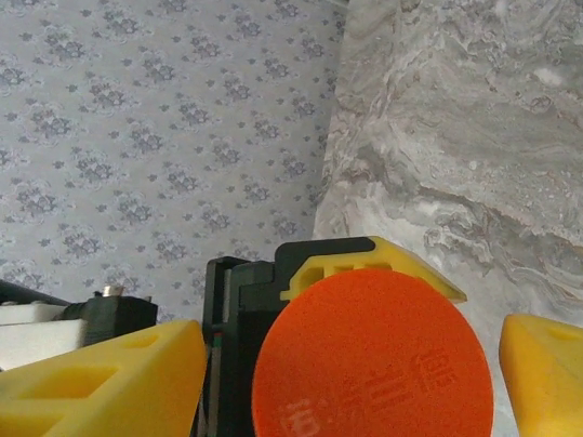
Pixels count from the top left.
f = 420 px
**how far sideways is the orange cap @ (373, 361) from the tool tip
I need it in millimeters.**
right: 4

